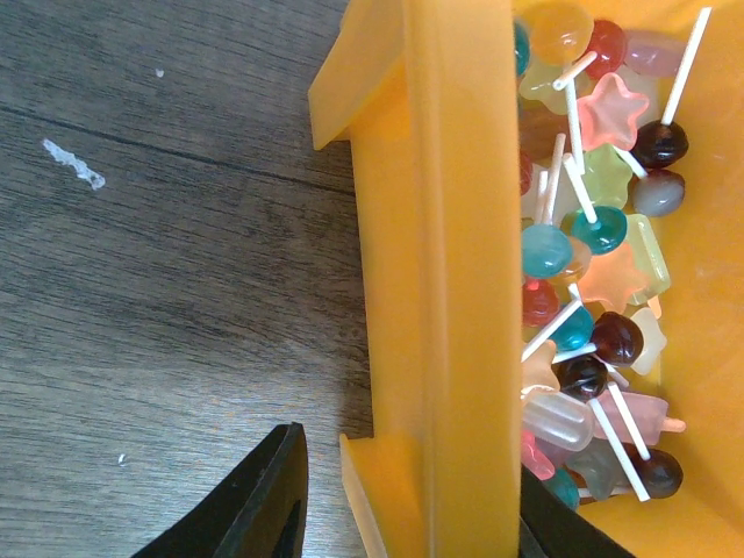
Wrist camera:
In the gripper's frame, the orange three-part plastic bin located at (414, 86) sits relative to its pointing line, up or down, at 70 mm up.
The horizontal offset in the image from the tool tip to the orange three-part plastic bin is 4 mm to the right.
